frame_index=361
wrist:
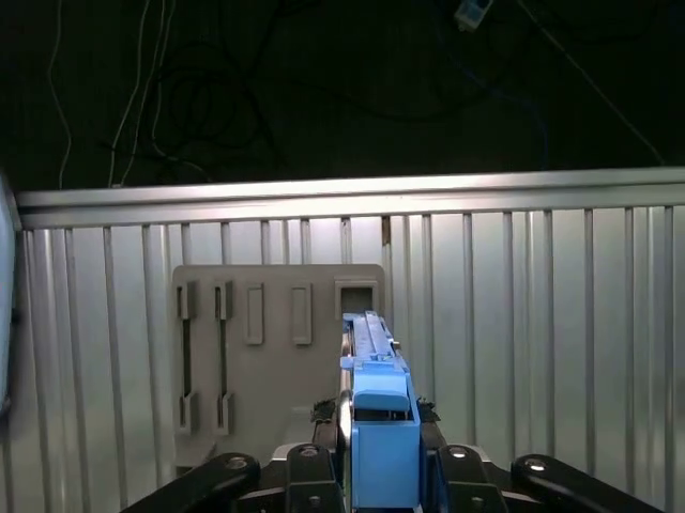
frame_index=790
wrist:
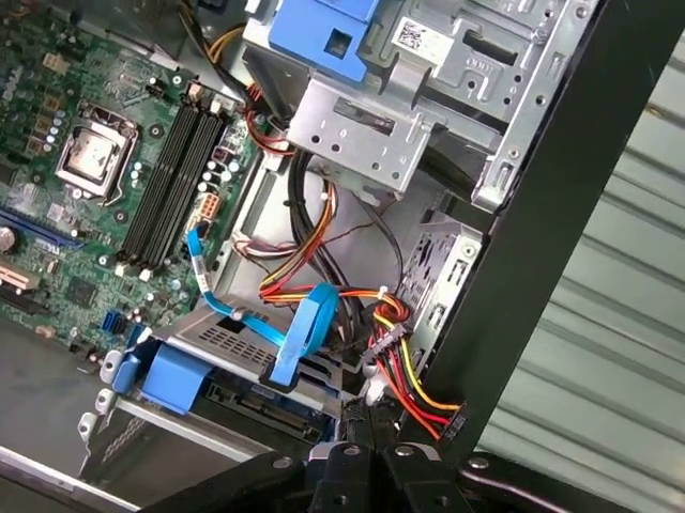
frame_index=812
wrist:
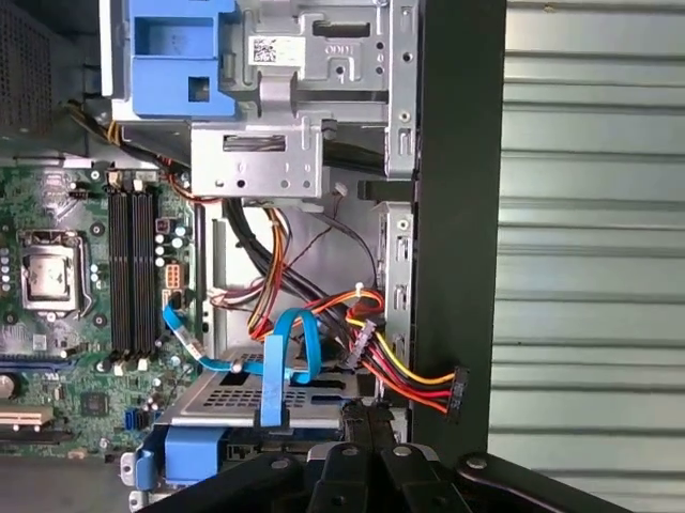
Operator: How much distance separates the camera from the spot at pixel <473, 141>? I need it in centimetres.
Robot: 18.3
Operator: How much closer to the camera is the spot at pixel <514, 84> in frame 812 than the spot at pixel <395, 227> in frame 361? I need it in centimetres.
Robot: 6.9
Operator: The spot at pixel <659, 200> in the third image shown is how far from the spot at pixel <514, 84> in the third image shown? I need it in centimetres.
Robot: 15.9
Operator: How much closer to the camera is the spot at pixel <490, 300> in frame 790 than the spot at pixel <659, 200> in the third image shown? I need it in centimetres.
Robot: 16.7
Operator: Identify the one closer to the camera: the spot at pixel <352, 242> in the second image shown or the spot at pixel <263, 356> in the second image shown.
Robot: spot at pixel <263, 356> in the second image shown
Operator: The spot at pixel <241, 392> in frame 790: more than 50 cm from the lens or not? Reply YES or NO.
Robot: NO
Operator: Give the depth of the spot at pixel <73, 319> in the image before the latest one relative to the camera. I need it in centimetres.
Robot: 35.1
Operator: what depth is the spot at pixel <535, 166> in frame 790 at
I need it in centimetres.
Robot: 18.4
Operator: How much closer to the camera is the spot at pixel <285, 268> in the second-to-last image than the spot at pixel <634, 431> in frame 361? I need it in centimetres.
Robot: 14.0
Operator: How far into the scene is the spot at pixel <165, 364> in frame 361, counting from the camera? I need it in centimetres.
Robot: 42.6
